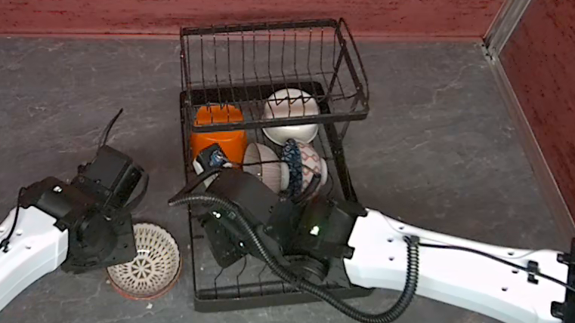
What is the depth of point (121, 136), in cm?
107.1
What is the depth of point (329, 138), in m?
1.033
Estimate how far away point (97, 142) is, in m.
1.063
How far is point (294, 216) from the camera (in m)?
0.601
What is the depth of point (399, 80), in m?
1.177
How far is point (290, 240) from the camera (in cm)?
58.7
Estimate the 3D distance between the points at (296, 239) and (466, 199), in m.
0.574
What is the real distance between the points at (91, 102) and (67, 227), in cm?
58.7
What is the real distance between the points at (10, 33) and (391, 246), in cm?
101.8
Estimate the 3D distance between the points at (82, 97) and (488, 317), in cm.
84.7
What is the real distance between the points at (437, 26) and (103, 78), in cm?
76.2
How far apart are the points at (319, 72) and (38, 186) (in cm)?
51.0
